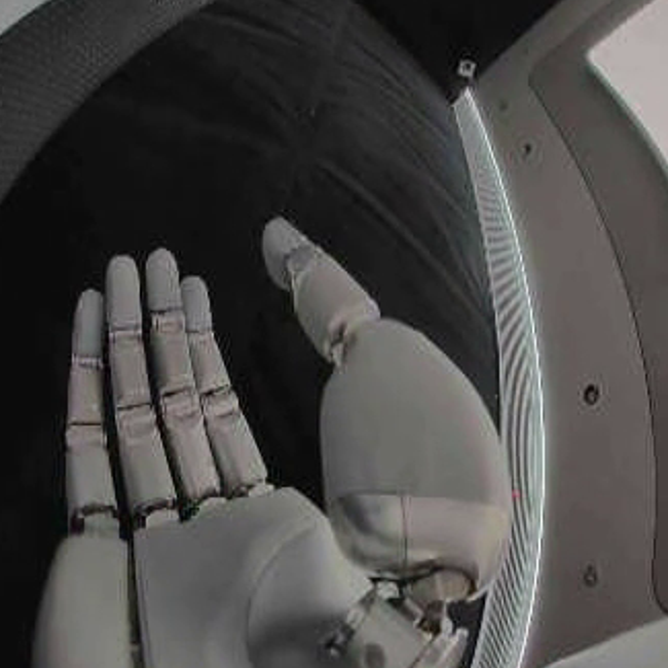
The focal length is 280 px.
(1) How far away from the viewer does the spot at x=377, y=255 sit? Measure in centimetres. Roughly is fine. Just the number.
Solution: 93
(2) camera to the spot at x=40, y=366 distance pls
Measure in centimetres. Roughly is fine. Just the number.
Solution: 27
(3) Report the depth value at the spot at x=194, y=60. Measure in centimetres. Roughly is fine. Just the number.
Solution: 63
(4) Guess how far the spot at x=266, y=336 is from the lens. Measure in centimetres. Roughly is fine. Just the number.
Solution: 63
(5) Depth reading at the spot at x=35, y=455? Measure in centimetres. Roughly is fine. Just the number.
Solution: 24
(6) how far away is the spot at x=477, y=309 from the camera in this shot
Measure in centimetres. Roughly is fine. Just the number.
Solution: 137
